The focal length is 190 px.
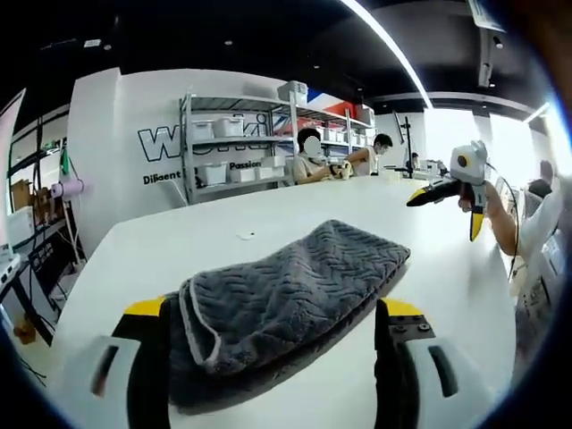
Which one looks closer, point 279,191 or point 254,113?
point 279,191

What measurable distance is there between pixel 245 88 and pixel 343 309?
3.67 metres

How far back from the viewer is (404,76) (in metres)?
2.81

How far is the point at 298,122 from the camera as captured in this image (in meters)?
3.71

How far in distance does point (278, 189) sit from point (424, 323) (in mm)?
1157

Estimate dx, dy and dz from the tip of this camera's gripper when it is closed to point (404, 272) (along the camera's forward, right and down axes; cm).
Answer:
(12.7, 20.3, 4.1)

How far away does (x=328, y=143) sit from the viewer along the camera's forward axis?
3740 millimetres

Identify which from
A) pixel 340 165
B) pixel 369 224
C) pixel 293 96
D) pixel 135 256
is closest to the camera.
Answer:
pixel 135 256

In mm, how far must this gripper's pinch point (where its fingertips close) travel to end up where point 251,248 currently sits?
281

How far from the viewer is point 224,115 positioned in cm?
270.0

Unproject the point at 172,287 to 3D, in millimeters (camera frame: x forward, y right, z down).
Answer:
(256, -180, 117)

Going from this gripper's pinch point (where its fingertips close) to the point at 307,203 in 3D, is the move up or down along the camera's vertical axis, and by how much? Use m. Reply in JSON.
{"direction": "up", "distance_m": 0.103}

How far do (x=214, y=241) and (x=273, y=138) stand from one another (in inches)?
100.44

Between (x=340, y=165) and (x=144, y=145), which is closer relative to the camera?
(x=340, y=165)

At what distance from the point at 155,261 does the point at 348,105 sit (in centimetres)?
585.0

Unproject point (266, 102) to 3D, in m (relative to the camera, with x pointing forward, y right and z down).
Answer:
(2.585, -0.232, -1.791)

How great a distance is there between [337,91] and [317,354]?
5349mm

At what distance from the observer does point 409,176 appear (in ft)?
6.12

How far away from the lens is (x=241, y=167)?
3174mm

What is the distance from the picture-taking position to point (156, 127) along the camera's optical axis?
2.09 m

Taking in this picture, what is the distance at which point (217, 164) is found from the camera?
2.36 m

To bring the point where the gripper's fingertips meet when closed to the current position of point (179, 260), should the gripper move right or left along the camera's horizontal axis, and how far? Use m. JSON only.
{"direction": "left", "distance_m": 0.212}

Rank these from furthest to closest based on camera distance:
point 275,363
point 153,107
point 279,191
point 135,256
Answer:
point 153,107
point 279,191
point 135,256
point 275,363

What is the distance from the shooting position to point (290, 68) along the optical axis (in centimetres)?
290.9

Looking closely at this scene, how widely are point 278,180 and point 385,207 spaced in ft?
7.19

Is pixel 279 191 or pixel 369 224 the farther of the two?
pixel 279 191

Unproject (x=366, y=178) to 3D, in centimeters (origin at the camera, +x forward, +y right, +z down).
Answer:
(164.1, 81.1, -35.9)
